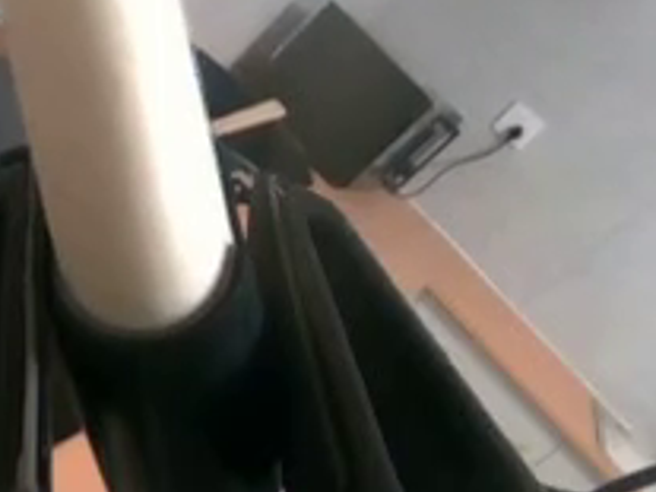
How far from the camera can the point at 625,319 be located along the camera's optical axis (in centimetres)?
184.4

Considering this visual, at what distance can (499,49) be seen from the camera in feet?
6.131

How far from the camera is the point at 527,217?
1876 millimetres

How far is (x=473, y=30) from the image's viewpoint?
1.867 meters

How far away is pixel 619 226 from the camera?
6.042ft

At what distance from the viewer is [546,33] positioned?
1842 millimetres

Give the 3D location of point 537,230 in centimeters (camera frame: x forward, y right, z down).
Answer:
(187.0, 33.7, -2.6)

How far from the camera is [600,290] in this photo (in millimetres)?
1847

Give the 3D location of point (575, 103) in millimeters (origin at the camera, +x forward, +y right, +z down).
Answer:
(1850, 392, -236)

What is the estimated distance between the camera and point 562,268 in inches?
73.32

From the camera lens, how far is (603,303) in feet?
6.068
